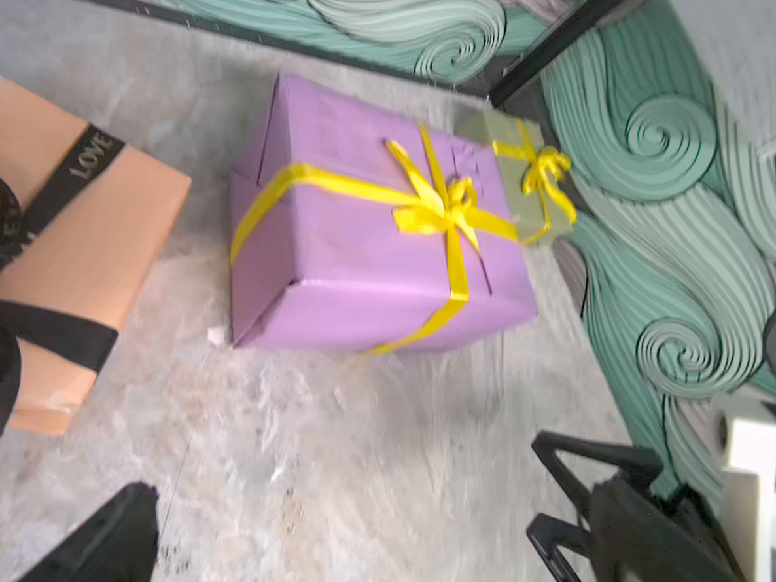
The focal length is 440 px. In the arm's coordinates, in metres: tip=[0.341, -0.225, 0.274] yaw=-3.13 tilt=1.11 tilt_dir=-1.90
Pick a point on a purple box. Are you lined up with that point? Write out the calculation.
Purple box: at (338, 282)
Going straight down, the gripper lands at: (144, 519)
Error right in the picture ~ 0.065 m
Error up in the picture ~ 0.123 m
Picture right, in the arm's axes = (cos(yaw), sin(yaw)) = (cos(-3.13), sin(-3.13)) = (-1.000, -0.012)
Picture up, in the arm's axes = (-sin(yaw), cos(yaw)) = (0.012, -1.000)
Move = error right * picture right + error up * picture up = 0.065 * (-1.000, -0.012) + 0.123 * (0.012, -1.000) = (-0.064, -0.124) m
Goal = tip + move = (0.341, -0.225) + (-0.064, -0.124) = (0.277, -0.349) m
Distance to move = sqrt((-0.064)**2 + (-0.124)**2) = 0.140 m
Lined up (within 0.02 m)? 0.140 >= 0.02, so no
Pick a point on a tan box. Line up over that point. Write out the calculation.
Tan box: at (16, 127)
Going straight down, the gripper lands at: (144, 519)
Error right in the picture ~ -0.134 m
Error up in the picture ~ 0.200 m
Picture right, in the arm's axes = (cos(yaw), sin(yaw)) = (cos(-3.13), sin(-3.13)) = (-1.000, -0.012)
Picture up, in the arm's axes = (-sin(yaw), cos(yaw)) = (0.012, -1.000)
Move = error right * picture right + error up * picture up = -0.134 * (-1.000, -0.012) + 0.200 * (0.012, -1.000) = (0.136, -0.198) m
Goal = tip + move = (0.341, -0.225) + (0.136, -0.198) = (0.477, -0.423) m
Distance to move = sqrt(0.136**2 + (-0.198)**2) = 0.240 m
Lined up before the move (within 0.02 m)? 0.240 >= 0.02, so no
